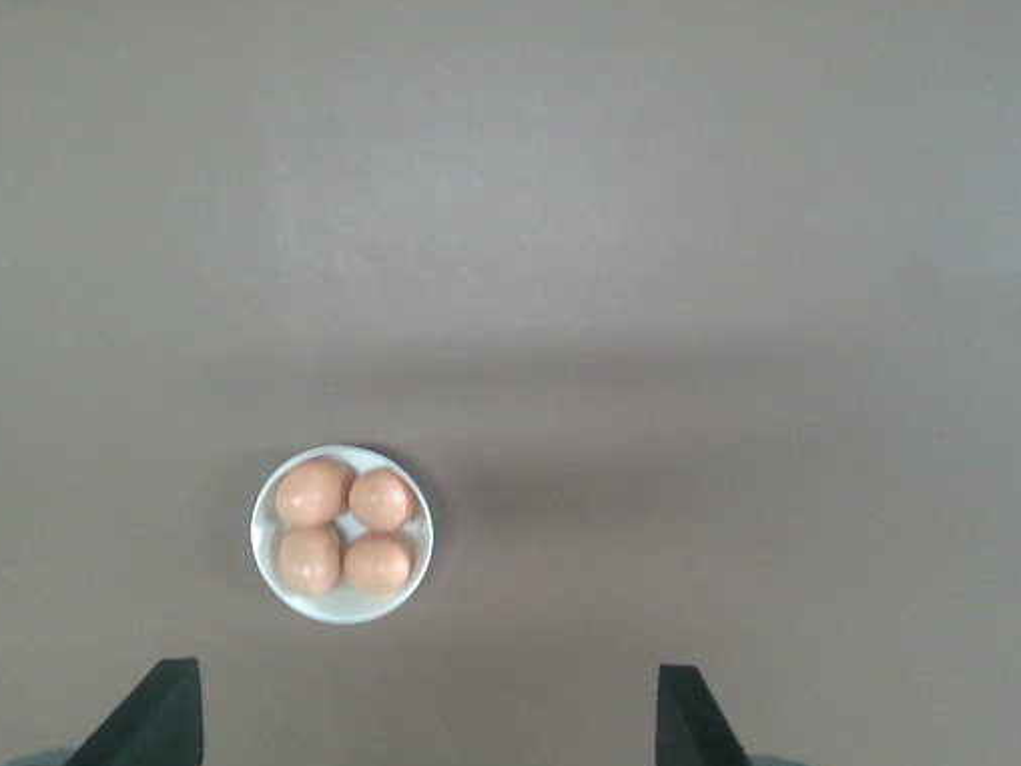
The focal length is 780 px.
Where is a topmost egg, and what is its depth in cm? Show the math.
Position in the image: (311, 494)
Edges: (275, 492), (348, 492)
Size in pixels = 348 − 275 = 73 px
Actual size ≈ 4.6 cm
Distance = focal length × actual size / size in pixels = 780 × 4.6 / 73 = 49.2 cm
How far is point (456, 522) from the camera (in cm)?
55.5
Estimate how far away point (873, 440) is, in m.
0.547
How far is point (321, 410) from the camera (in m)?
0.542
